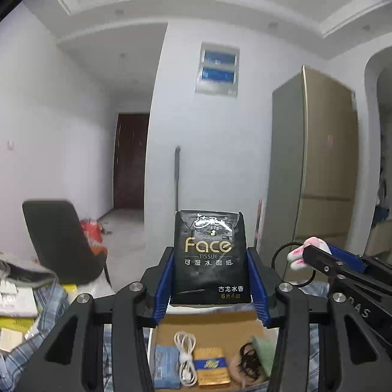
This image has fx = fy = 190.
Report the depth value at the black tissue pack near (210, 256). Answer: about 4.0 inches
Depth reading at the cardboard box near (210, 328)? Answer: about 12.5 inches
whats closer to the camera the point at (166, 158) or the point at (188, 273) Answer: the point at (188, 273)
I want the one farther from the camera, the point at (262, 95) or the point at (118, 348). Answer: the point at (262, 95)
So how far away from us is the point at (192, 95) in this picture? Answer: about 49.2 inches
